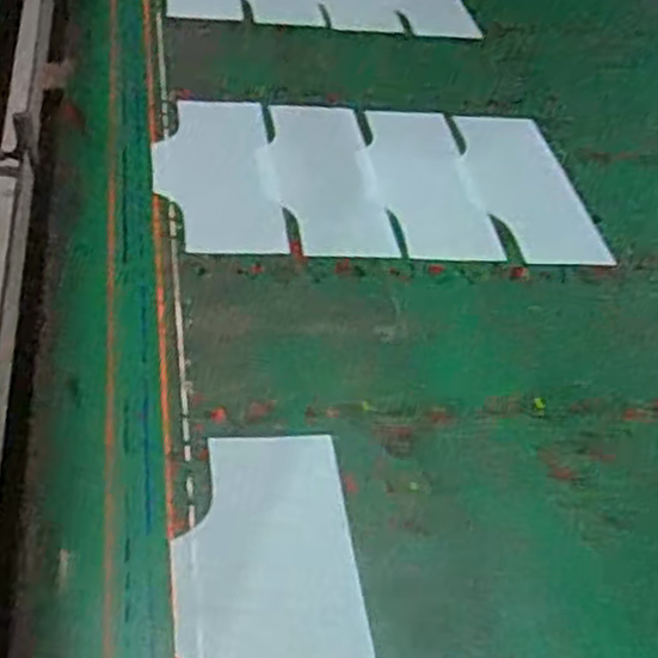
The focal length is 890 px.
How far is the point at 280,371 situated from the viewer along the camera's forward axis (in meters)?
0.794

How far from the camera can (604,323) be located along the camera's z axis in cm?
89.8

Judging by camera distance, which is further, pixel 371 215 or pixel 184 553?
pixel 371 215

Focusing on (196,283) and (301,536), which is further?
(196,283)

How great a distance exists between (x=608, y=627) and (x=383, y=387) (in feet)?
0.864

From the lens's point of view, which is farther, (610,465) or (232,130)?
(232,130)

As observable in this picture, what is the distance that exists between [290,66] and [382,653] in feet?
3.010

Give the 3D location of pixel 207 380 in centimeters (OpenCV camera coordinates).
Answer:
(-10.7, 4.5, 78.0)

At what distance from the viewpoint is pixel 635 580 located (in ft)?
2.283

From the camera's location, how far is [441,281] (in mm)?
919

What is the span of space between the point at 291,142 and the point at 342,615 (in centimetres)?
64.2

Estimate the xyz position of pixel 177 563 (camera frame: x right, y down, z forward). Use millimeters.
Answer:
(-111, 171, 644)

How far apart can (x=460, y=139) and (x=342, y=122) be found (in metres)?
0.147

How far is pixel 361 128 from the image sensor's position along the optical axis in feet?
3.633

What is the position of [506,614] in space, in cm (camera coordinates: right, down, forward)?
(13.0, 21.0, 66.2)

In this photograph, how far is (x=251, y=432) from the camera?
743mm

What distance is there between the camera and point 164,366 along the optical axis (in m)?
0.784

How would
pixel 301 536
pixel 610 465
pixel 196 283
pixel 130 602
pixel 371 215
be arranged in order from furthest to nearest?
1. pixel 371 215
2. pixel 196 283
3. pixel 610 465
4. pixel 301 536
5. pixel 130 602

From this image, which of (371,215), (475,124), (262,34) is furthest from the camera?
(262,34)

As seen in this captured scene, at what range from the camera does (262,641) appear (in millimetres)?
603

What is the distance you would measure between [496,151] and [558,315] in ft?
0.989

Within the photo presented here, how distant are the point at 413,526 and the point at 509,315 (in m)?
0.273

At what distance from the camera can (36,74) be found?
3.646 ft
